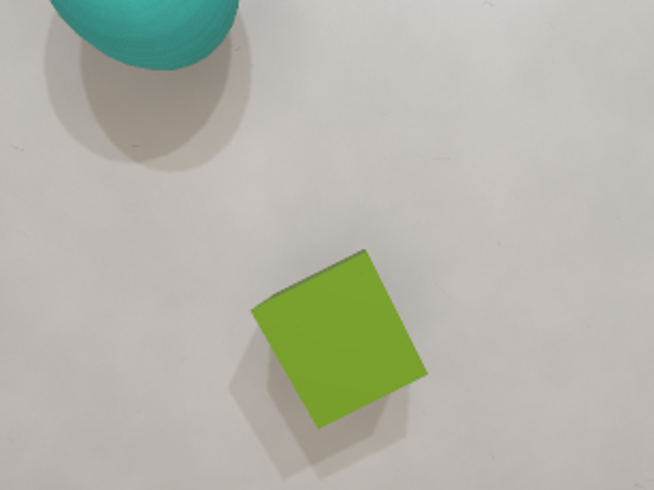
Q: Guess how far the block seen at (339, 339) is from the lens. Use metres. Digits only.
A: 0.199
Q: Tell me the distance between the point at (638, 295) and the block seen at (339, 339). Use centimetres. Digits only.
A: 15.7
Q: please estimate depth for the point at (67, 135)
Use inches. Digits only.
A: 10.4
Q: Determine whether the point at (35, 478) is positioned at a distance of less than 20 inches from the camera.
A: Yes
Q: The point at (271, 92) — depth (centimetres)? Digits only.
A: 25.9
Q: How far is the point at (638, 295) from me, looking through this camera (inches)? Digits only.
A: 9.8
